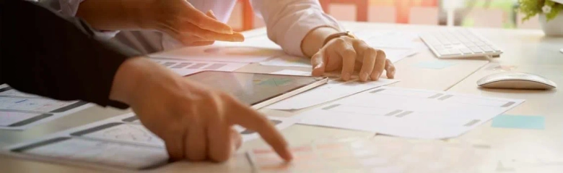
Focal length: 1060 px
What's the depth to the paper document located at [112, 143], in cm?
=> 112.3 cm
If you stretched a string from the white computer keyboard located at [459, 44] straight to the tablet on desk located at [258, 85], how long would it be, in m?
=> 0.533 m
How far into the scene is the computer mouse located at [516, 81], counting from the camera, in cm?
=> 139.8 cm
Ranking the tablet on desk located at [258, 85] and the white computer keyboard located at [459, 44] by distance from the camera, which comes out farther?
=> The white computer keyboard
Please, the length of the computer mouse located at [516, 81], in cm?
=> 10.5 cm
